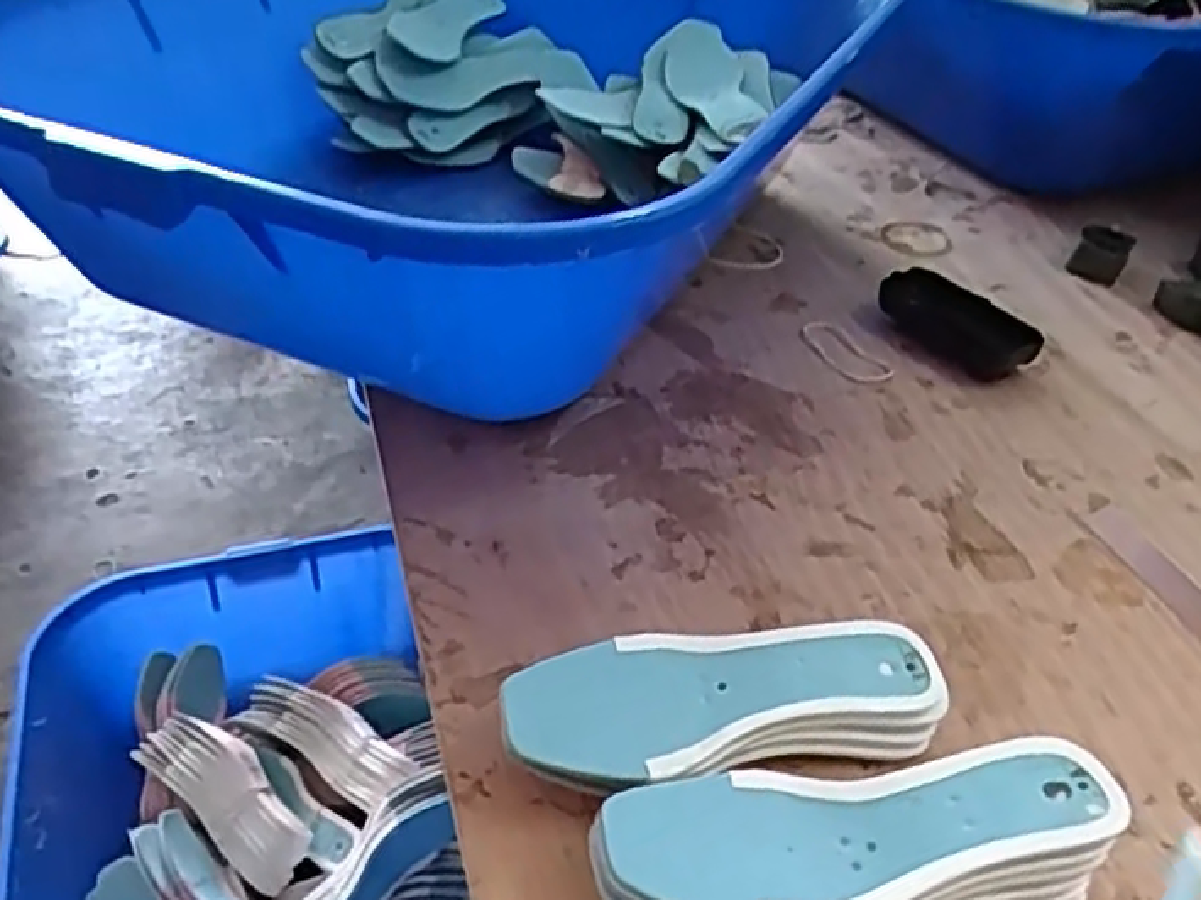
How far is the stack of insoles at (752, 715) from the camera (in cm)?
43.7
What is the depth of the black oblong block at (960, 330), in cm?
70.4
